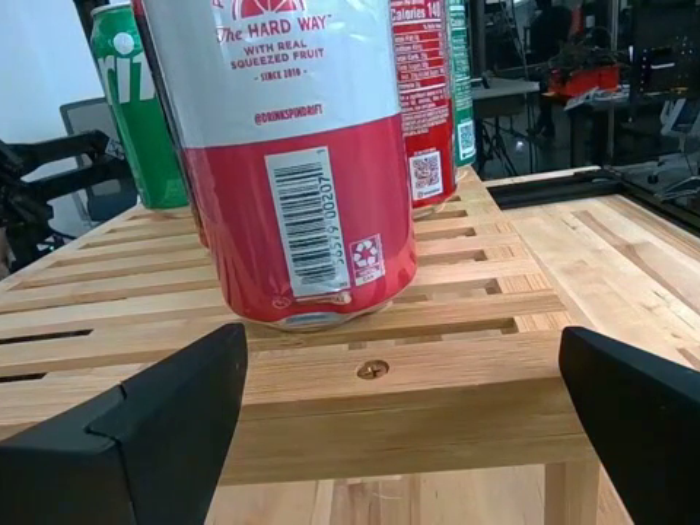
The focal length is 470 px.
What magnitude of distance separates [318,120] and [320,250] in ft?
0.110

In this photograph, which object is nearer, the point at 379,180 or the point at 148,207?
the point at 379,180

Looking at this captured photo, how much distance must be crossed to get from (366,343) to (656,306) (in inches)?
15.45

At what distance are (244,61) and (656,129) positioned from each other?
3.980 metres

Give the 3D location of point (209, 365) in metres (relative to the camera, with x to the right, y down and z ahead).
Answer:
(-0.025, 0.018, 0.085)

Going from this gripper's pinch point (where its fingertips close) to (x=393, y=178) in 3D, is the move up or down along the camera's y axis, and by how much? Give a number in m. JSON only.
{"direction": "up", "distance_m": 0.043}

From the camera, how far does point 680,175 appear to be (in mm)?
3283

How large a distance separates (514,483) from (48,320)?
0.838 feet

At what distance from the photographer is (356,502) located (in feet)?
0.910

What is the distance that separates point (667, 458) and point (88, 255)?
278mm

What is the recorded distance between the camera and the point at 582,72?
103.07 inches

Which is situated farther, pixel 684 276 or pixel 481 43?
pixel 481 43

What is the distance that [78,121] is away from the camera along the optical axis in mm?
3004

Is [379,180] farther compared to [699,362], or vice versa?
[699,362]

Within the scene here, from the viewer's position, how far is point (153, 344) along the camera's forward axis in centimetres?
15.8

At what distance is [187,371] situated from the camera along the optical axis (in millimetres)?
80

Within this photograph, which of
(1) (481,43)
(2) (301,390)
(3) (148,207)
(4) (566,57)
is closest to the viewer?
(2) (301,390)

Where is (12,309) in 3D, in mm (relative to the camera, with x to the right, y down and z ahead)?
(-145, 20, 208)

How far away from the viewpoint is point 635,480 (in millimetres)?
80

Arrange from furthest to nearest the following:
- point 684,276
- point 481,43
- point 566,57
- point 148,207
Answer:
1. point 566,57
2. point 481,43
3. point 684,276
4. point 148,207

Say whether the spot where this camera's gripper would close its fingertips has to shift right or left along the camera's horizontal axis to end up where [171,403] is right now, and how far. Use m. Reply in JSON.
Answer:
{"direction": "left", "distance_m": 0.042}

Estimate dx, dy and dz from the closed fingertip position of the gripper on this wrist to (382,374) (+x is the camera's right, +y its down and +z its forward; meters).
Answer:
(-0.007, 0.009, 0.010)

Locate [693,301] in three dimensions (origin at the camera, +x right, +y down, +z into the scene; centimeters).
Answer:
(31.4, 3.5, 41.6)

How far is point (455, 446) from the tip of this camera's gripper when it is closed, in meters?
0.030

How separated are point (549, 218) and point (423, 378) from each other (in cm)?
62.1

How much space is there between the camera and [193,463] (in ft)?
0.263

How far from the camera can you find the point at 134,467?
6.4 centimetres
